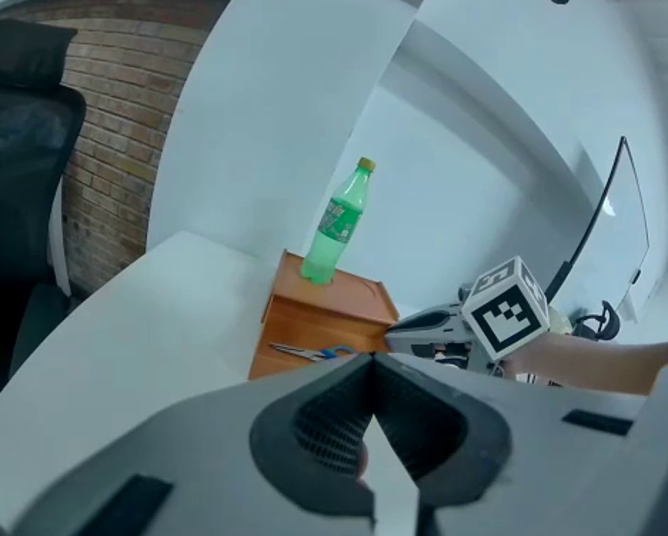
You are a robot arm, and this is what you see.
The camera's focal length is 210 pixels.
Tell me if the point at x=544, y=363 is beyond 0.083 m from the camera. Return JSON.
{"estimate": true}

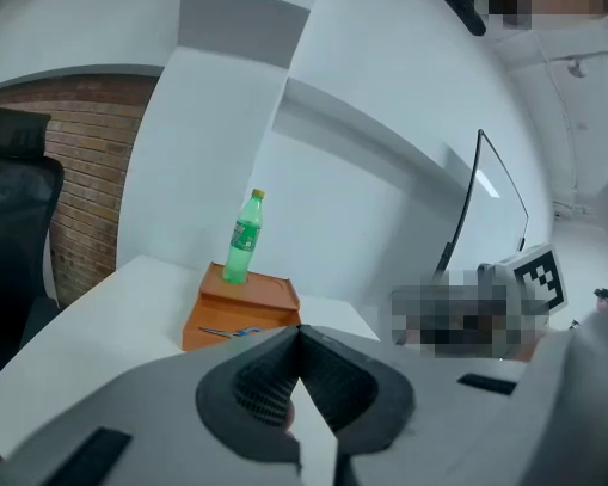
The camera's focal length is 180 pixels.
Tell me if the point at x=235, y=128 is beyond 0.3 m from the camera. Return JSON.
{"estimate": true}

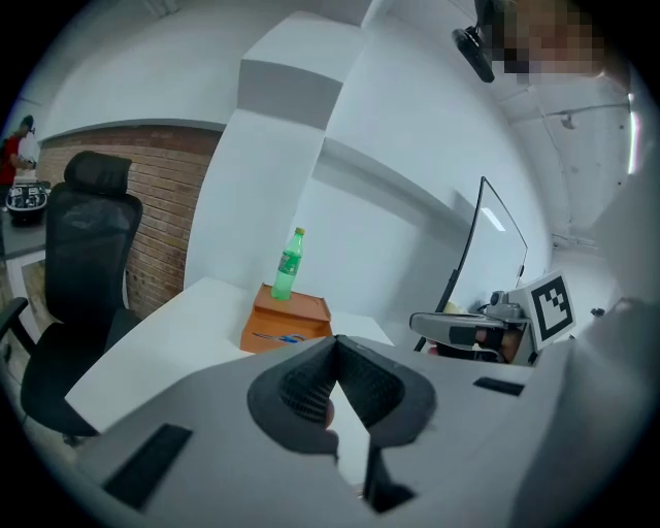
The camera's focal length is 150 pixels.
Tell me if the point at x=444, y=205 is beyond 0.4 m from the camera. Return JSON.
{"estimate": true}

